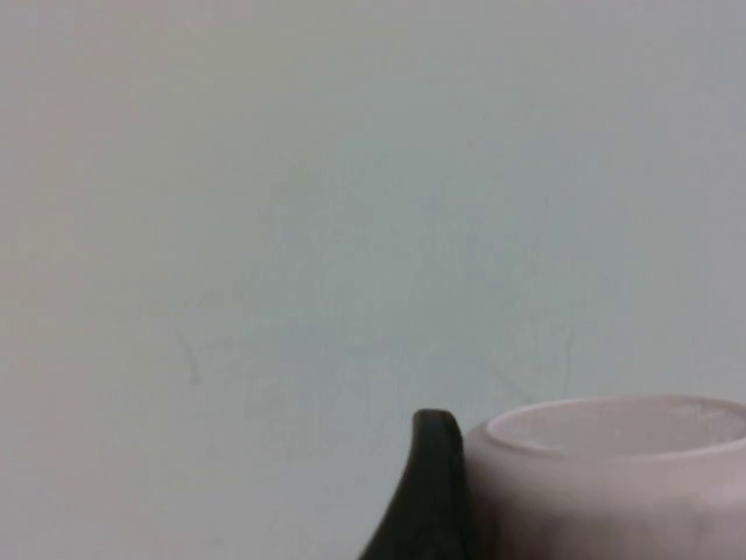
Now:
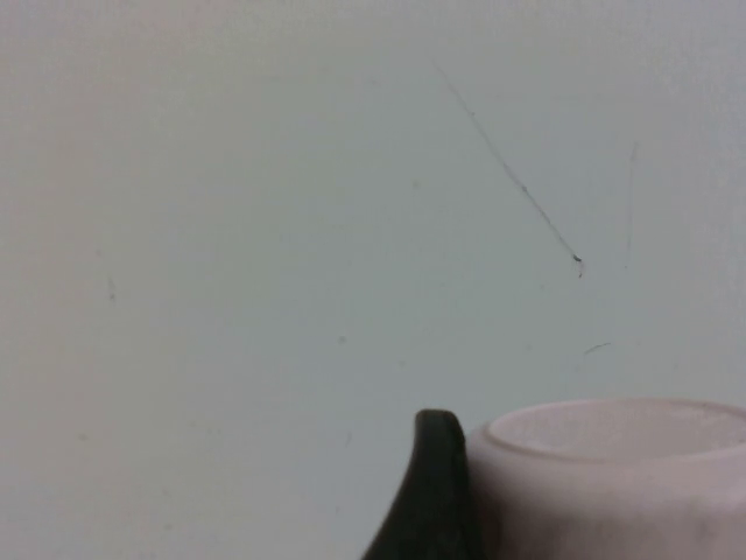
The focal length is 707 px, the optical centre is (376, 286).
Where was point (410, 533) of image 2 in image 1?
on the gripper
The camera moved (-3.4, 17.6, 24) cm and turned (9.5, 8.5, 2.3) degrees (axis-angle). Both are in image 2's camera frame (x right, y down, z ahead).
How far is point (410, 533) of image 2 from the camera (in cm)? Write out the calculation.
Match in image 1: it moves with the camera, so can't triangulate
Depth by eye ~ 8.0 cm
